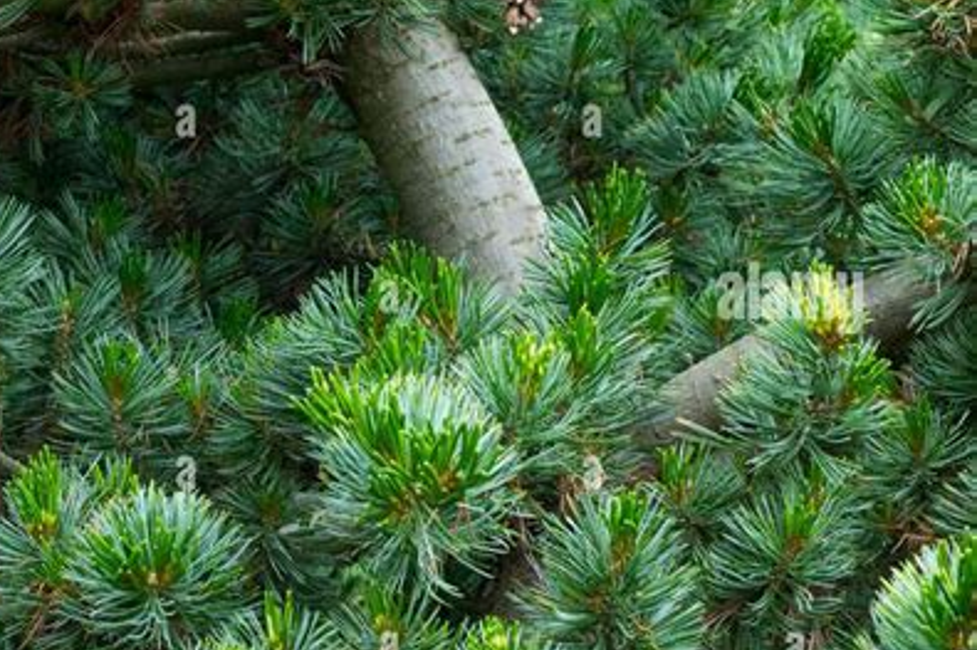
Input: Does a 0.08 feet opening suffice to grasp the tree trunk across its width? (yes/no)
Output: No.
